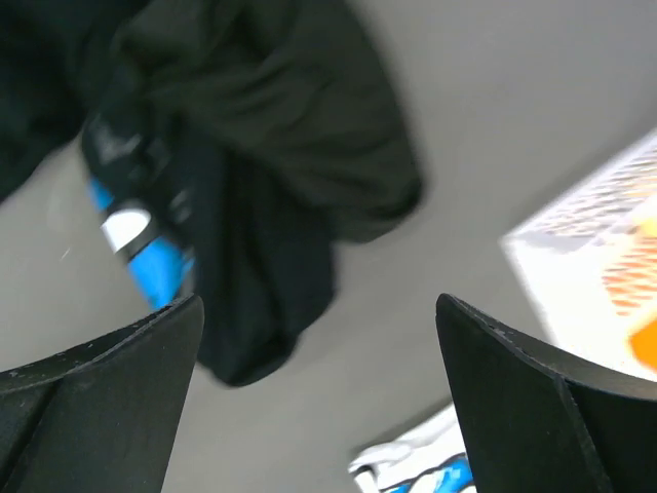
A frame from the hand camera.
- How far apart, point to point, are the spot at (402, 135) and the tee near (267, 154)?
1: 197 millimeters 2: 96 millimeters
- 2
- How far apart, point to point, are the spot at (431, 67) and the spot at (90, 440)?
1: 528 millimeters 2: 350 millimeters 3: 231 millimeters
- 2
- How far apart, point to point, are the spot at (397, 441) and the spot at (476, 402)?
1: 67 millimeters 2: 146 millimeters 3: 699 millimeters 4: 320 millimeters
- 4
